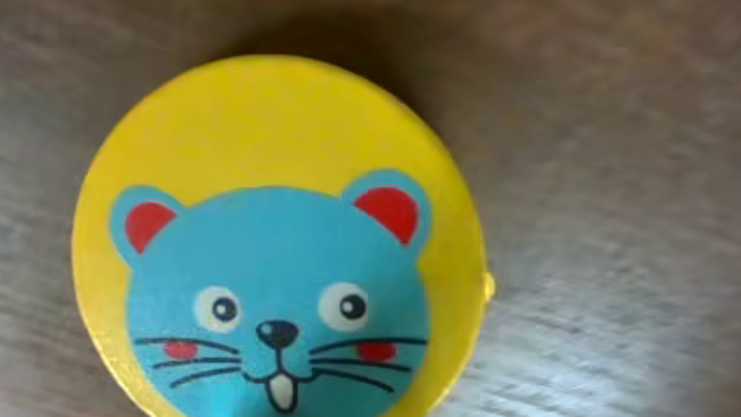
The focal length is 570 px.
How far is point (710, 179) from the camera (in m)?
0.074
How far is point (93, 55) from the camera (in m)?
0.073
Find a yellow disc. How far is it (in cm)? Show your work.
Pixel: (282, 282)
Edges: (103, 145), (455, 379)
Span in pixels = √((455 − 103)² + (379 − 145)²) = 423 px
Actual span ≈ 4.8 cm
Distance from the camera = focal length × actual span ÷ span in pixels = 570 × 4.8 ÷ 423 = 6.5 cm
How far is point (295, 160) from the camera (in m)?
0.061
